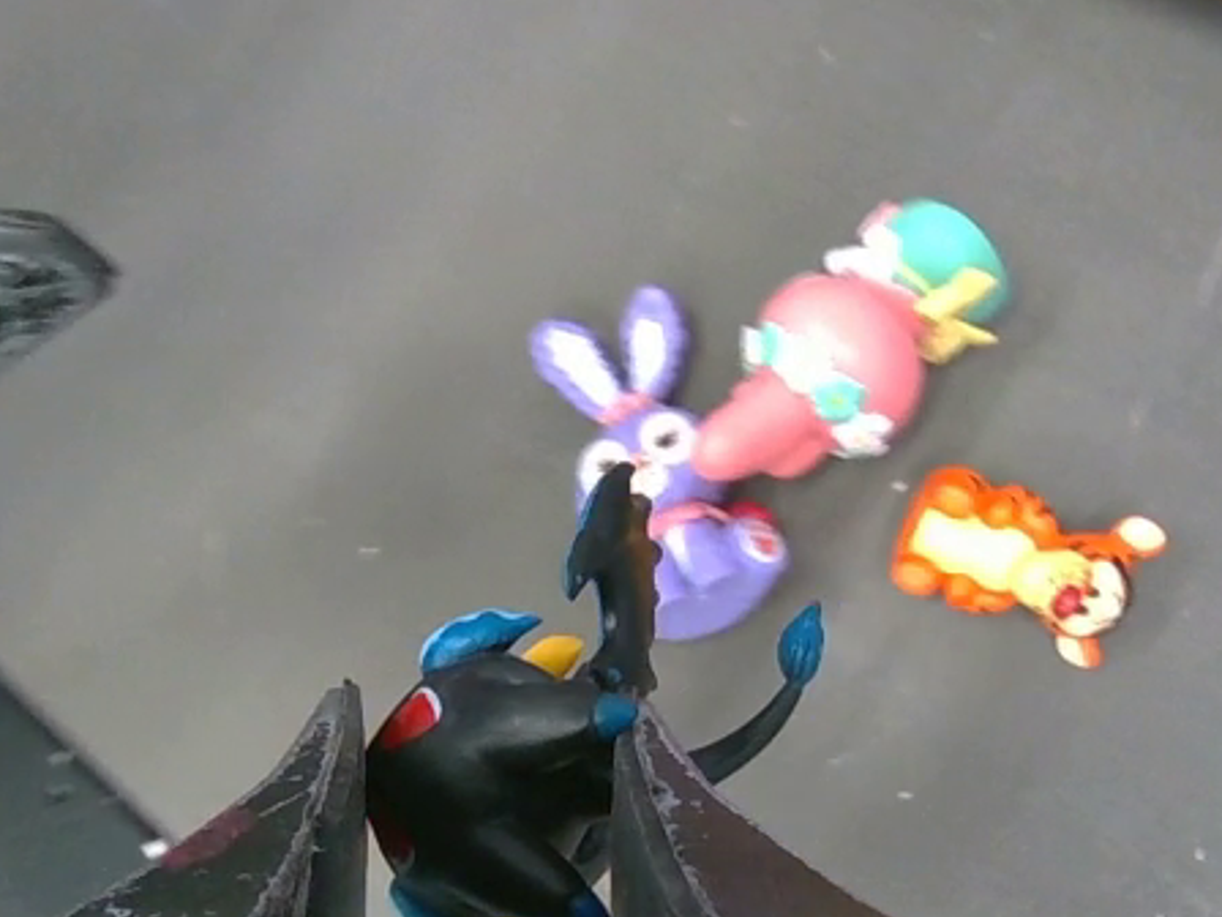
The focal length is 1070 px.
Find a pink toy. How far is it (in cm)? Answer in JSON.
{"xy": [846, 358], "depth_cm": 22.5}
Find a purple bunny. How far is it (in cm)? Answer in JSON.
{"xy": [656, 459], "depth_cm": 24.6}
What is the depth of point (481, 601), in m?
0.288
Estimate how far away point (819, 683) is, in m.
0.256
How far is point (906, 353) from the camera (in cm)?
22.9
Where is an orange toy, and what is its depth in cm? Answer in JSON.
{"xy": [1010, 552], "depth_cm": 22.5}
